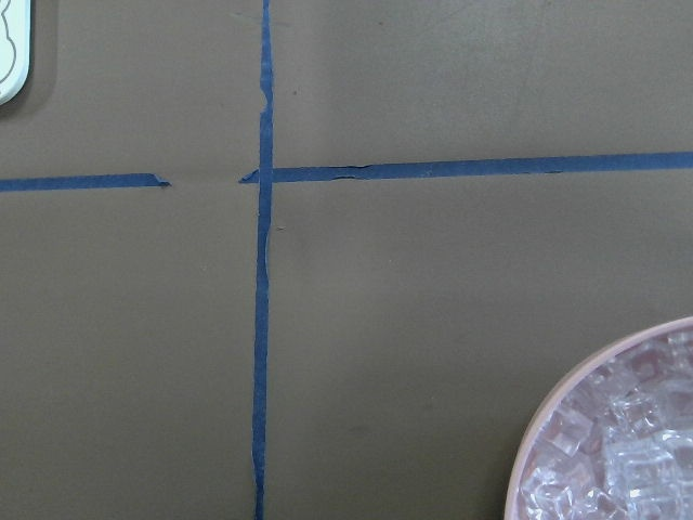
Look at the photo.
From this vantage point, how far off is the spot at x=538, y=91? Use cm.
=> 32.0
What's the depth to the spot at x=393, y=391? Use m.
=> 0.329
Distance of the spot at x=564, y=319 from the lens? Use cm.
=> 31.0
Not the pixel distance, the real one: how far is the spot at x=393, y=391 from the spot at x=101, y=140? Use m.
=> 0.285
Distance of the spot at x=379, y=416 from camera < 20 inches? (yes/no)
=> Yes.
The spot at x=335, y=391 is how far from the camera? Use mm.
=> 337
